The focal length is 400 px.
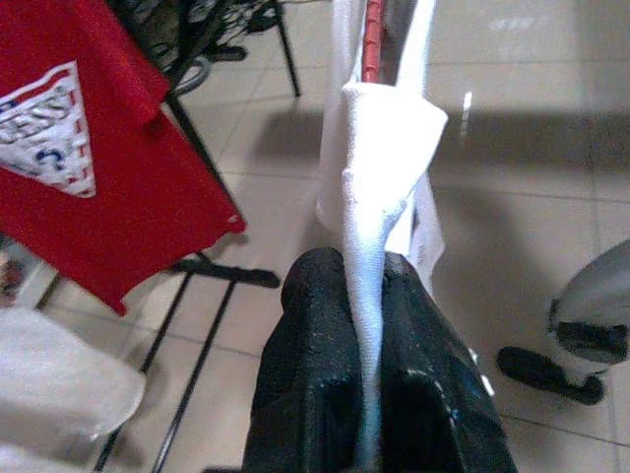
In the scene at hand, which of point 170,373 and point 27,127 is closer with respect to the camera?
point 27,127

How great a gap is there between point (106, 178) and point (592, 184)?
1.146 meters

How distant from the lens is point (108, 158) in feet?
2.305

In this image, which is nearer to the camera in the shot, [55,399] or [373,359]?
[373,359]

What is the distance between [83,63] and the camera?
58.8cm

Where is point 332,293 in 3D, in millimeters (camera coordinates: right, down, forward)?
(2, 10, 70)

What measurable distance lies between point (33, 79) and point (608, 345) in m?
0.883

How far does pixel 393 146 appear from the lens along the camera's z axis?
82mm

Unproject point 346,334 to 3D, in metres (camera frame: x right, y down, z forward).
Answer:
(0.004, 0.016, 0.064)

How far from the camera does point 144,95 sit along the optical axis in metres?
0.632

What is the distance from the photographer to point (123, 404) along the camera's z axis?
2.441 ft

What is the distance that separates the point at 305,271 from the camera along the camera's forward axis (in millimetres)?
74

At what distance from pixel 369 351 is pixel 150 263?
3.067 ft

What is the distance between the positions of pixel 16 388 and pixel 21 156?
35.4 centimetres

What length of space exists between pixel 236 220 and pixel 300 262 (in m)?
0.893

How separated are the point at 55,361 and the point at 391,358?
27.88 inches

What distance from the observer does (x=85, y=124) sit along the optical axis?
25.54 inches

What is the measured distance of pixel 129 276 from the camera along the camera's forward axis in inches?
35.53

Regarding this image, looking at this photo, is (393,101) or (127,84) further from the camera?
(127,84)

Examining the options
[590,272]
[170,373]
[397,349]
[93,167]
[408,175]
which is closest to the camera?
[397,349]

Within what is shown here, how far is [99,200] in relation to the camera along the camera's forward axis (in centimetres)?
74.8

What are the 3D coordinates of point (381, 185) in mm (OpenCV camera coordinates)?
(11, -10, 75)

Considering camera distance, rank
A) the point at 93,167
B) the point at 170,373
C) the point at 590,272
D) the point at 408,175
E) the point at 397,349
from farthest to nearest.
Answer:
1. the point at 170,373
2. the point at 93,167
3. the point at 590,272
4. the point at 408,175
5. the point at 397,349
